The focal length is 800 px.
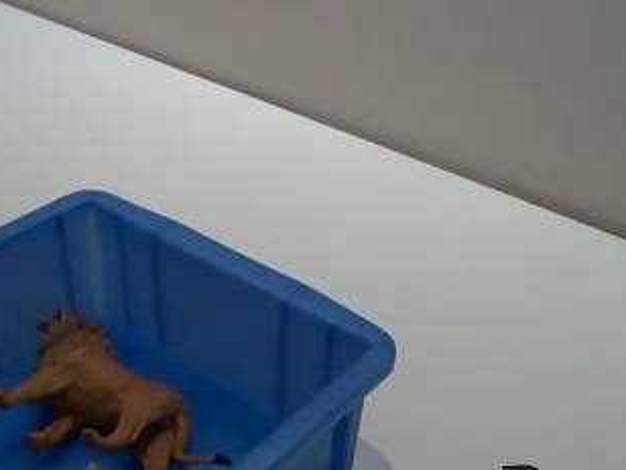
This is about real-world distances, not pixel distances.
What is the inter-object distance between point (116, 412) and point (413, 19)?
349mm

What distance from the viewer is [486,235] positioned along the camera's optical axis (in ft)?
1.678

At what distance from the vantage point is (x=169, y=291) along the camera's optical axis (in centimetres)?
36.9

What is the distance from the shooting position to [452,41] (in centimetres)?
54.6

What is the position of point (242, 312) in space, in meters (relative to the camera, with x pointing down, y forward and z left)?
(0.033, 0.342, 0.030)

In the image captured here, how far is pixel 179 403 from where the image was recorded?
1.108 feet

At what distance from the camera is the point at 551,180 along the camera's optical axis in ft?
1.777

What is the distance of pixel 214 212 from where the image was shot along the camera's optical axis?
20.14 inches

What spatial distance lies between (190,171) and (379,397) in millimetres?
241

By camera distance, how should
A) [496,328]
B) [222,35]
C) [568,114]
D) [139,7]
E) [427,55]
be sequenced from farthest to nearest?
[139,7] → [222,35] → [427,55] → [568,114] → [496,328]

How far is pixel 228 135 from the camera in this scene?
0.605 metres

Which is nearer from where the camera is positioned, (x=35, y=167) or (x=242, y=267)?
(x=242, y=267)

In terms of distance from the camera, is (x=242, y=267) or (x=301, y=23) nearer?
(x=242, y=267)

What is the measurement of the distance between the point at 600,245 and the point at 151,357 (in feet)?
0.959

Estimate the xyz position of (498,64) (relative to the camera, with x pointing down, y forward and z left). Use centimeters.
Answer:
(-11.1, 53.3, -12.1)

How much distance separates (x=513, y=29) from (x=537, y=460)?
11.22 inches

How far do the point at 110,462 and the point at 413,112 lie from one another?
35.3 cm

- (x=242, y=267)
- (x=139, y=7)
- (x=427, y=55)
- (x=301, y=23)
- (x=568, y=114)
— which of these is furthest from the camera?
(x=139, y=7)

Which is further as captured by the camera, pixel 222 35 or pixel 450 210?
pixel 222 35

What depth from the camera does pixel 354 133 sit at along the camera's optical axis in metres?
0.626

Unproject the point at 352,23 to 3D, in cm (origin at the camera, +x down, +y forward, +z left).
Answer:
(-15.1, 58.8, -2.8)

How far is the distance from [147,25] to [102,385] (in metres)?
0.459

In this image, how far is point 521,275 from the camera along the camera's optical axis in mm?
474
